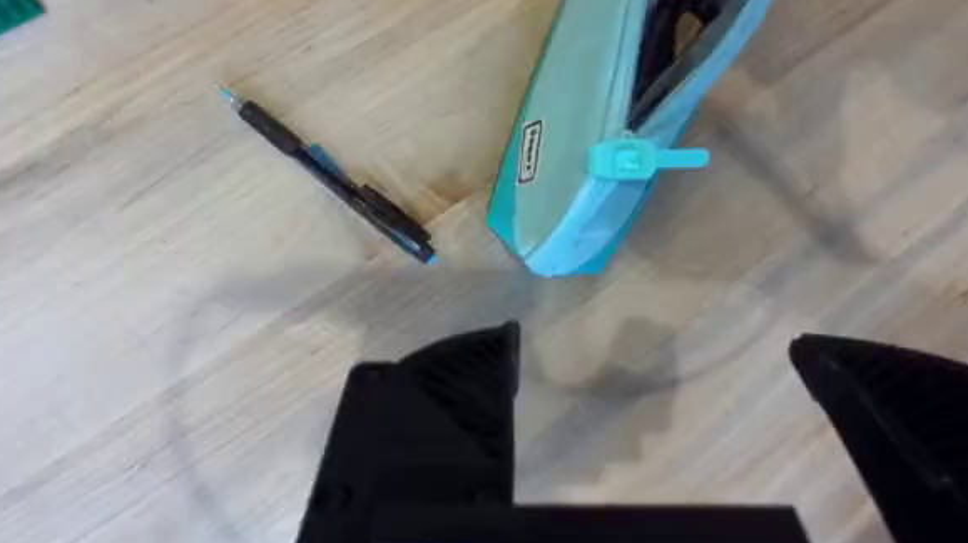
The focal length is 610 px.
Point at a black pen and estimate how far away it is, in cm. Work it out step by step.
Pixel: (333, 176)
Edges: (224, 87), (434, 255)
Apparent span = √((434 - 224)² + (255 - 87)²) = 269 px
Actual span ≈ 14.6 cm
Depth = focal length · actual span / apparent span = 610 · 14.6 / 269 = 33.1 cm
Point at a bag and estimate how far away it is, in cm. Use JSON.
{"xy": [612, 137], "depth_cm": 27.5}
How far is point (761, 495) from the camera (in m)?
0.389
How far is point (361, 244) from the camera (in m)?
0.343
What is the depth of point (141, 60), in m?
0.324
